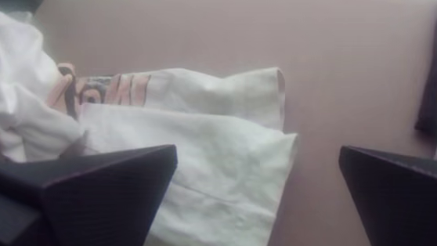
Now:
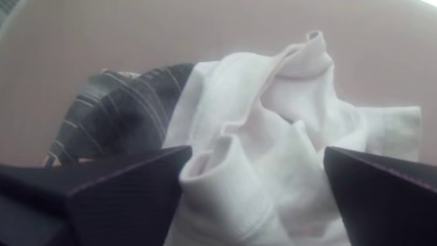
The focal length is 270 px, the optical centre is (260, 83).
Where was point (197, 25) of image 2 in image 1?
[150, 35]
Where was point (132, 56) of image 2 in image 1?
[106, 70]
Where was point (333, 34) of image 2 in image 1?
[252, 15]
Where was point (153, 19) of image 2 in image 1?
[118, 38]
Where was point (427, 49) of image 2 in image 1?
[336, 6]
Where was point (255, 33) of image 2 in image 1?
[192, 29]
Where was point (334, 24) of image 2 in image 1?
[252, 7]
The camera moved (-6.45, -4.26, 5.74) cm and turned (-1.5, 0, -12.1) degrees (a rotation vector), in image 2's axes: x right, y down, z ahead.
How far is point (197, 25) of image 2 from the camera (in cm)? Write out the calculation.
Same point in image 1: (150, 35)
Lens distortion: too large to triangulate
Depth ≈ 29.0 cm
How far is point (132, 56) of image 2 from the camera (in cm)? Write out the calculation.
Same point in image 1: (106, 70)
Lens distortion: too large to triangulate
Depth ≈ 28.4 cm
